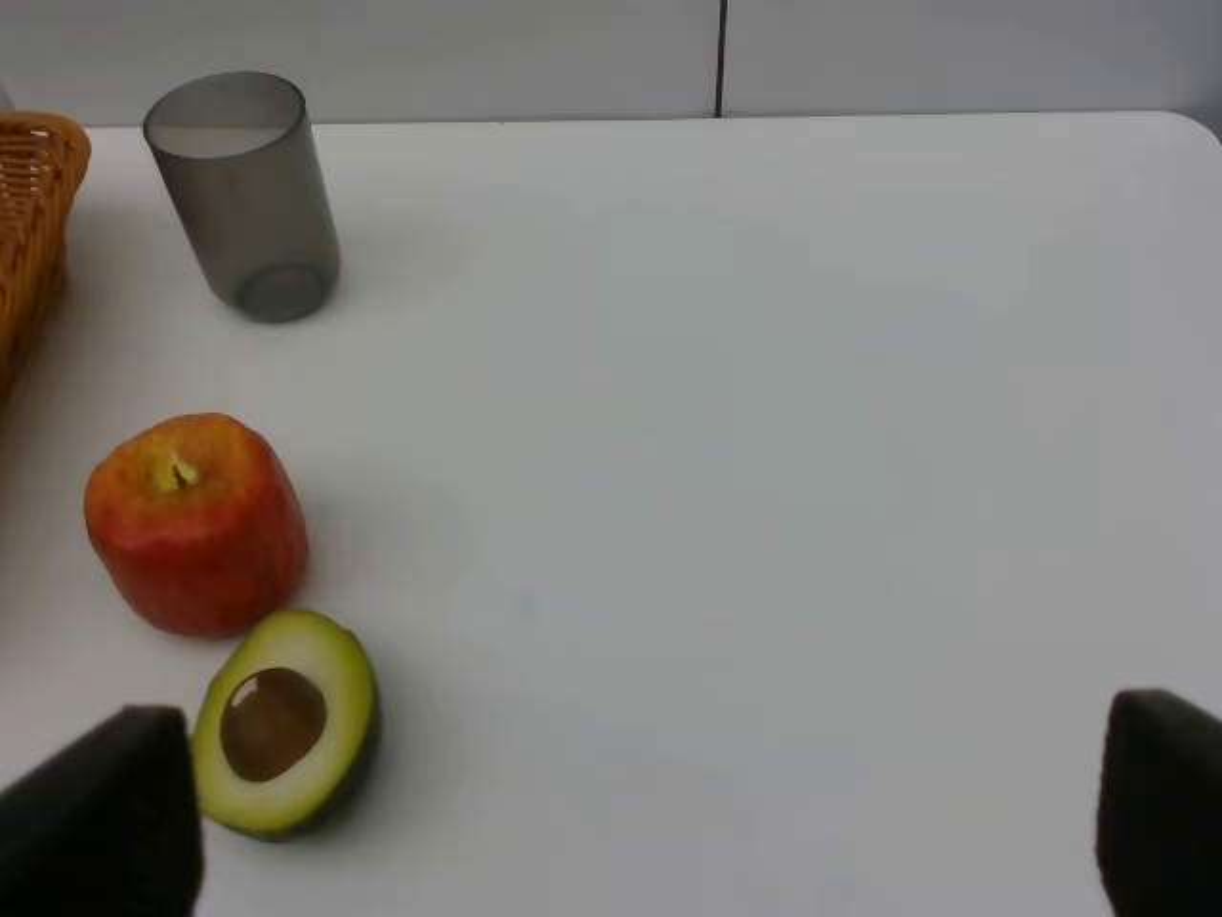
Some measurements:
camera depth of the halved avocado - 0.37 m
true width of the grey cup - 0.07 m
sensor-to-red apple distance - 0.40 m
